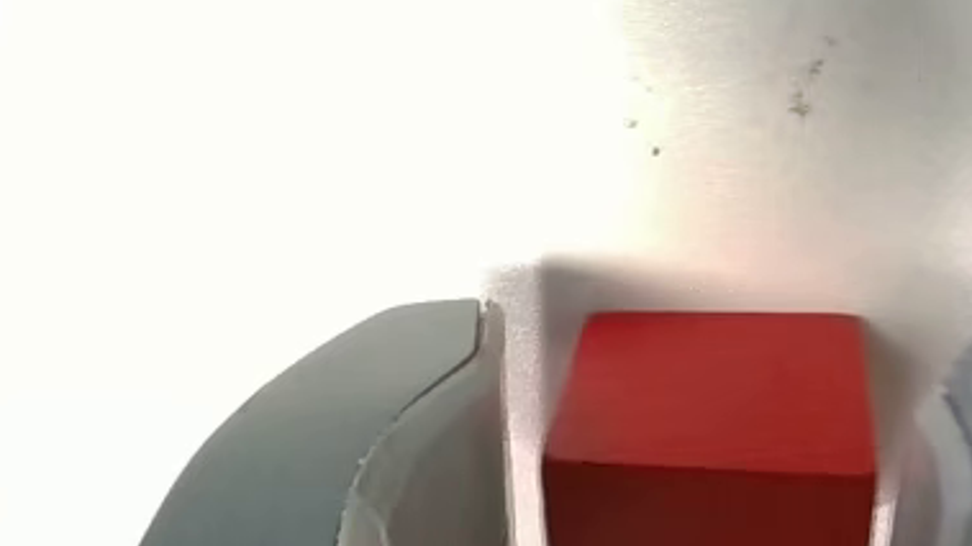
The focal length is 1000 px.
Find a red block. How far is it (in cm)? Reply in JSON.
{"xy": [711, 511], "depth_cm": 11.5}
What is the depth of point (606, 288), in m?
0.155
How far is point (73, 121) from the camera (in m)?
0.161
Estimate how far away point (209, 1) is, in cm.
14.5
